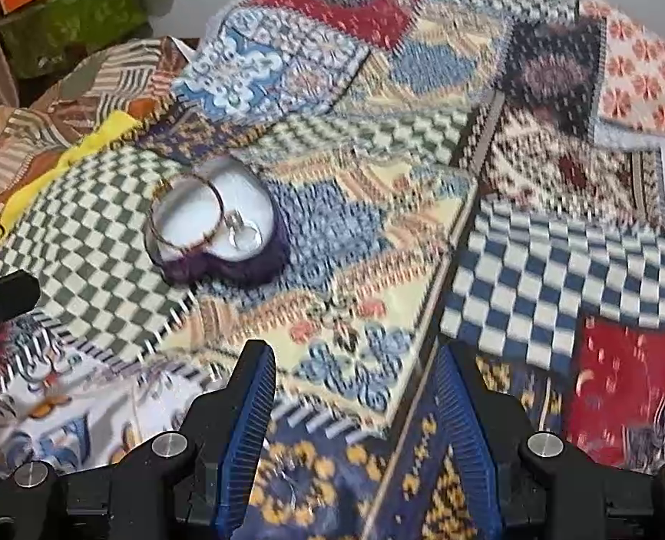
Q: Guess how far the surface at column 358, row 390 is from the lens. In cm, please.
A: approx. 24.2 cm
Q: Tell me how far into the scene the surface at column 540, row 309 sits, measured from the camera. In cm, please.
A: approx. 27.6 cm
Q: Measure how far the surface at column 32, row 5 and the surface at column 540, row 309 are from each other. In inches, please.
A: approx. 67.0 in
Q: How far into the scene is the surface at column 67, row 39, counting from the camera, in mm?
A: approx. 1288 mm
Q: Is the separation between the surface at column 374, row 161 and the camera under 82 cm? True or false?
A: true
